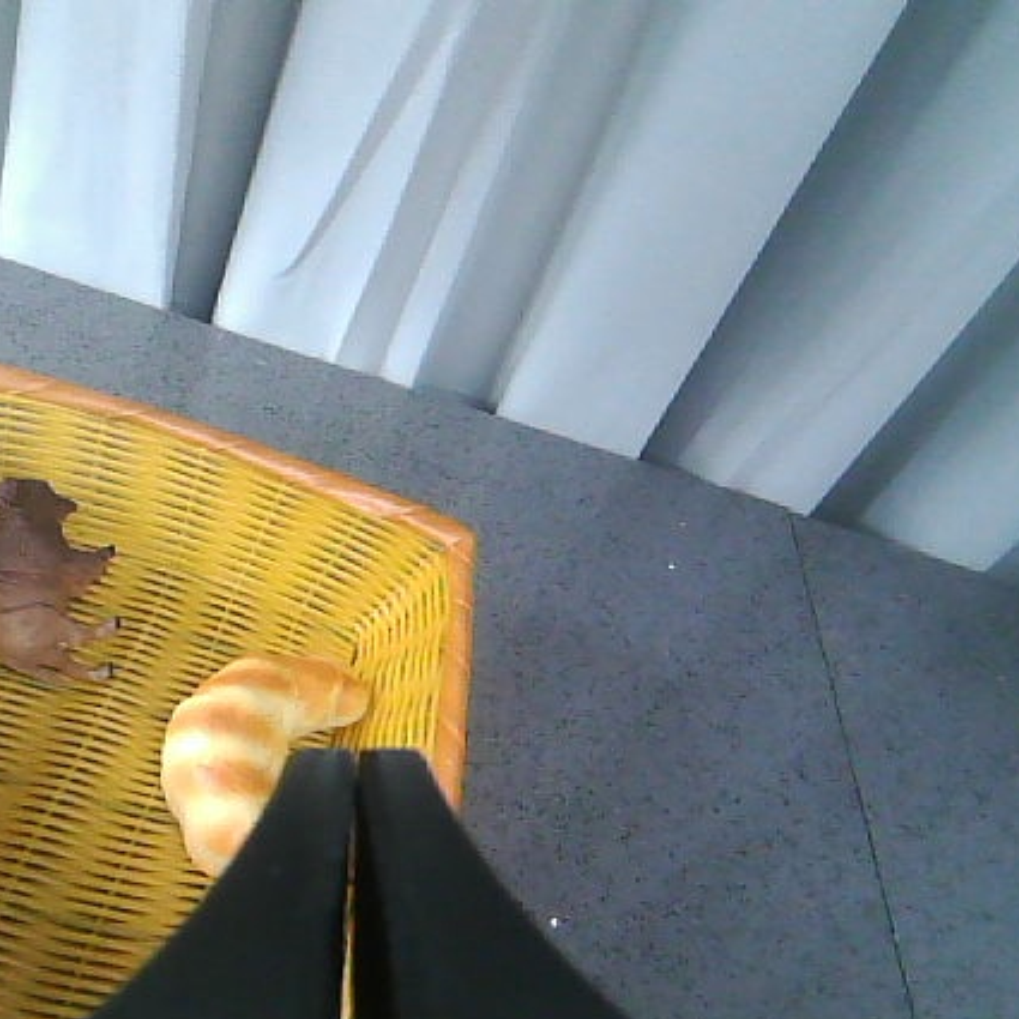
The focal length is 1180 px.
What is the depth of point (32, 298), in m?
0.683
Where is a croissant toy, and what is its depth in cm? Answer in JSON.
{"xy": [231, 730], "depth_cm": 46.0}
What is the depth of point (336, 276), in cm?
67.5
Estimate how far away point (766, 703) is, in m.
0.633
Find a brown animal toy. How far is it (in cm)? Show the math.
Location: (22, 574)
Endpoints: (41, 480), (41, 679)
Size in pixels = 679 - 480 = 199 px
True size ≈ 8.8 cm
Depth = focal length × true size / size in pixels = 1180 × 8.8 / 199 = 52.2 cm
